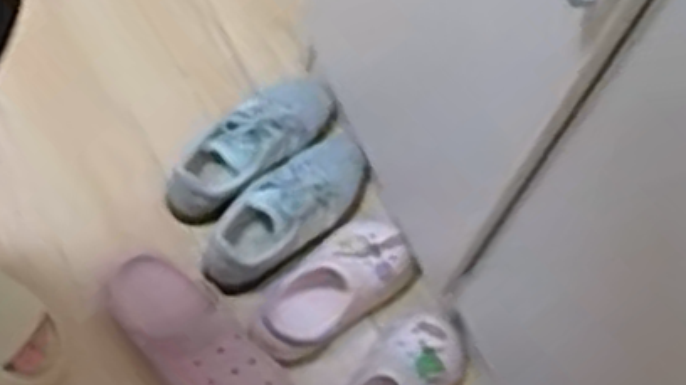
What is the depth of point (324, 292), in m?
1.18
